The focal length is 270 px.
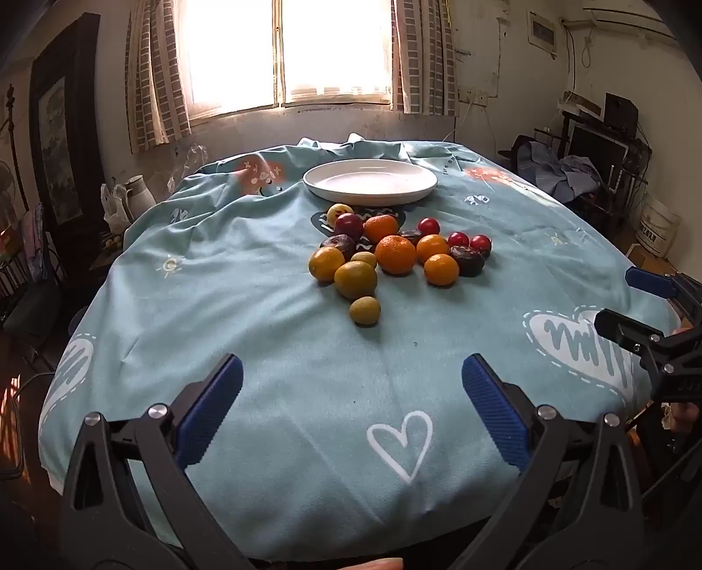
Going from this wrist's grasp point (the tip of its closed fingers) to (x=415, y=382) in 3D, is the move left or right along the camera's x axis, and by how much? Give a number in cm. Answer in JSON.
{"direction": "right", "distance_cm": 4.9}

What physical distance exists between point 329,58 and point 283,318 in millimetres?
1300

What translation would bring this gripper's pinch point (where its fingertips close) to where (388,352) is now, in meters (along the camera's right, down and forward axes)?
(0.031, 0.027, 0.087)

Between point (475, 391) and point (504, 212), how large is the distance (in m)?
0.427

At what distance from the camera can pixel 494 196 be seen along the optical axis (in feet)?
1.502

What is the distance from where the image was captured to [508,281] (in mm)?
284

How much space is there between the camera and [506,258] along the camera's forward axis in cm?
31.5

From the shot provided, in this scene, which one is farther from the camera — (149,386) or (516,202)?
(516,202)

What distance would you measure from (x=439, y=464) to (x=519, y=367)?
0.367 ft

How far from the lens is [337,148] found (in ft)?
2.062

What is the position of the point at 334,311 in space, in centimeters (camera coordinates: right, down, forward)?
(-1.6, 3.2, 25.7)

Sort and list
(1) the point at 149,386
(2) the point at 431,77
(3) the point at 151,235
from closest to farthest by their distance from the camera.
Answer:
1. (1) the point at 149,386
2. (3) the point at 151,235
3. (2) the point at 431,77

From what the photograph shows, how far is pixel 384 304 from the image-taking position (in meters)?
0.266

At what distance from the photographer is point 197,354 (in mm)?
210

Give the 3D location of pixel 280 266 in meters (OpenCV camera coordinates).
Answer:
(-0.086, -0.014, 0.317)

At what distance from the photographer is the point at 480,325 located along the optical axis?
233mm

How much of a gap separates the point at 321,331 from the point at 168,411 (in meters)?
0.179

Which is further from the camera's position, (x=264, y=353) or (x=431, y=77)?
(x=431, y=77)

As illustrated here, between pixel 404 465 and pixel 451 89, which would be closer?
pixel 404 465

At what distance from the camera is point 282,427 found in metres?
0.159

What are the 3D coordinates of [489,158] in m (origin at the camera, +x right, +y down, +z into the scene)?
(0.820, -0.713, 1.330)

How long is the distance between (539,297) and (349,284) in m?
0.219

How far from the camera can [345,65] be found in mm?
1001

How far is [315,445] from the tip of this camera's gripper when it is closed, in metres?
0.078

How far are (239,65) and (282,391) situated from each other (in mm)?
1412

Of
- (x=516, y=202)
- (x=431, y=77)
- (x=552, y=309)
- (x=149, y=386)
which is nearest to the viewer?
(x=149, y=386)

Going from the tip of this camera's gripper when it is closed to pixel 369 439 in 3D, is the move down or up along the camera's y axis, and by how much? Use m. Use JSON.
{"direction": "down", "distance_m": 0.068}
